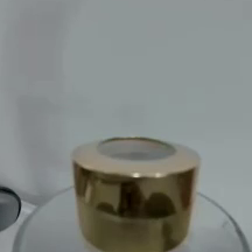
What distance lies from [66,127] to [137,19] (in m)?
0.129

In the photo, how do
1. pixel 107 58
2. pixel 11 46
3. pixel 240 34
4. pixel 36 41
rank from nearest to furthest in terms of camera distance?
1. pixel 240 34
2. pixel 107 58
3. pixel 36 41
4. pixel 11 46

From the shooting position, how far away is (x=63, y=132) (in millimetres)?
197

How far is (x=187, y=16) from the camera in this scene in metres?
0.130

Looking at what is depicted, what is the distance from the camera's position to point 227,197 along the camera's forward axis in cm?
13.0

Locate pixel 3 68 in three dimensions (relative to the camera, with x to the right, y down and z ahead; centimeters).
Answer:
(-17.6, -9.0, 23.1)

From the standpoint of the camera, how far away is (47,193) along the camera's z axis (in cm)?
22.8

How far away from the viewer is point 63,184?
209 millimetres

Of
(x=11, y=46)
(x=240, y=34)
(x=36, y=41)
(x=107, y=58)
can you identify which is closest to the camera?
(x=240, y=34)

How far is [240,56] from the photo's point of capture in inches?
4.62

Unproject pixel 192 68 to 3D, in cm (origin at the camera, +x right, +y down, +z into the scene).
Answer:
(5.0, -4.6, 13.4)

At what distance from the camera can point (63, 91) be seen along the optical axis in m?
0.189

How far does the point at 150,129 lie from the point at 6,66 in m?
0.223

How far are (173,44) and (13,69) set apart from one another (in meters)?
0.206

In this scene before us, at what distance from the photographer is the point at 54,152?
208mm

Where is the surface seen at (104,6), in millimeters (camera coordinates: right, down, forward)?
(-20, -113, 158)

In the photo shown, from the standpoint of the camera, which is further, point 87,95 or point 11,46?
point 11,46

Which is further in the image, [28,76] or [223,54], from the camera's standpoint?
[28,76]

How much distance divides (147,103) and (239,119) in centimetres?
7.5

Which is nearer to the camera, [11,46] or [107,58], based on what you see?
[107,58]

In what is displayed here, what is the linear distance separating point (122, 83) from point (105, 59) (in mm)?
29

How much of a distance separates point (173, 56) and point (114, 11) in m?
0.070

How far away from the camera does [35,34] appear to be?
197 mm
